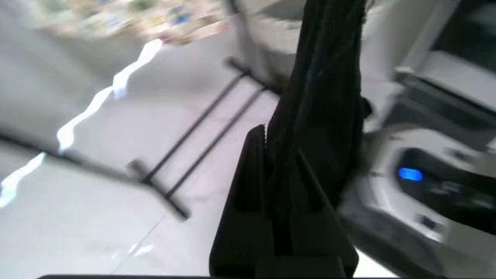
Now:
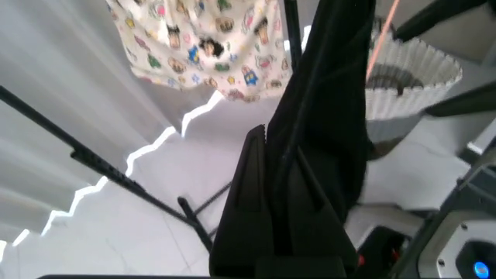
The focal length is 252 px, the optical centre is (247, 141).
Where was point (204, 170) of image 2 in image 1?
[152, 129]
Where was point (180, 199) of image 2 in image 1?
[133, 163]
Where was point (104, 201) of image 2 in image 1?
[46, 180]
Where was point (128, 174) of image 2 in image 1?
[68, 145]
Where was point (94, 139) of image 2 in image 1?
[11, 112]
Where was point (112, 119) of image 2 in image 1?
[29, 86]
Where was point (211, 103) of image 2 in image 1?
[148, 55]
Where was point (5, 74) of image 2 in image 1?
out of view
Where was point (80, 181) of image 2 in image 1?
[10, 163]
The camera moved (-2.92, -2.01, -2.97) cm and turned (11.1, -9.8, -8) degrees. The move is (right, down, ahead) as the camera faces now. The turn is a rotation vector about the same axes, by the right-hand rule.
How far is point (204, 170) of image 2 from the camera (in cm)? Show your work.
Same point in image 1: (152, 129)
Lens distortion: small
Corrected for the turn = (152, 129) rotated by (-11.1, 9.8, 8) degrees = (197, 168)
Parallax in x = 197 - 204 = -7 px, too small to triangulate
Depth by eye ≈ 137.2 cm
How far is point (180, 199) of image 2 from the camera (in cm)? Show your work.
Same point in image 1: (133, 163)
Lens distortion: small
Corrected for the turn = (133, 163) rotated by (-11.1, 9.8, 8) degrees = (174, 198)
Parallax in x = 174 - 180 = -6 px, too small to triangulate
Depth by eye ≈ 127.9 cm
